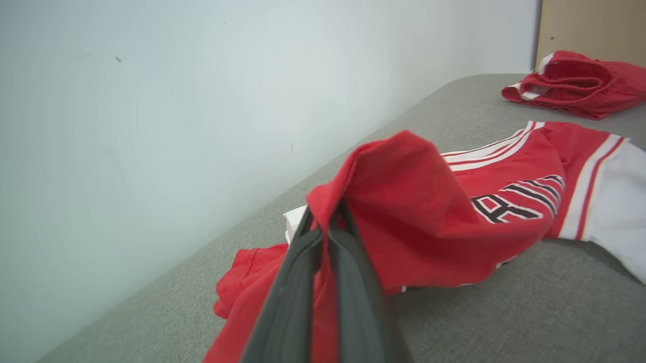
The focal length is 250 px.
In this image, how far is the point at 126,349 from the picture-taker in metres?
0.196

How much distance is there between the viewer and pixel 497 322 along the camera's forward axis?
0.142 metres

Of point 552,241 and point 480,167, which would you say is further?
point 480,167

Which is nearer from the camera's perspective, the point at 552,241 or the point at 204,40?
the point at 552,241

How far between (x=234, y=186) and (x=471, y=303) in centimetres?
38.3

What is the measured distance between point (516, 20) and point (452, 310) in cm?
104.9

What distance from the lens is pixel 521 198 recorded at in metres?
0.170

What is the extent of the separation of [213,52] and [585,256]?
470 millimetres

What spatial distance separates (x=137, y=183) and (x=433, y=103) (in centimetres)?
51.1

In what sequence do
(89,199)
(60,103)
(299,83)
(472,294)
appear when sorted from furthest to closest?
(299,83) → (89,199) → (60,103) → (472,294)

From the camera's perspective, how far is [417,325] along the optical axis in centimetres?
15.2

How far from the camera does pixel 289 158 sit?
0.488m

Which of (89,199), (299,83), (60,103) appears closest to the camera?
(60,103)

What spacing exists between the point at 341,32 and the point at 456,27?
0.393m

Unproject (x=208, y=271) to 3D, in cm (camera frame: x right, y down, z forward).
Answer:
(-11.4, 9.9, 24.9)

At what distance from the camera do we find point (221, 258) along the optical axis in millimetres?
261

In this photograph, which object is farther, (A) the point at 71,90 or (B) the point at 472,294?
(A) the point at 71,90

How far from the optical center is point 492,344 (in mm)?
134

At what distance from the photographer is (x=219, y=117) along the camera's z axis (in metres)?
0.397

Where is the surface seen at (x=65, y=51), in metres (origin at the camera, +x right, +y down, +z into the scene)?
(-0.307, -0.148, 0.276)

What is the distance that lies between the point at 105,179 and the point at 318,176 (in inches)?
11.60

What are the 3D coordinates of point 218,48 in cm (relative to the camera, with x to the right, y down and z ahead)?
(-15.6, -19.3, 37.2)

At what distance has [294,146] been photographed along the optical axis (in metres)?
0.487
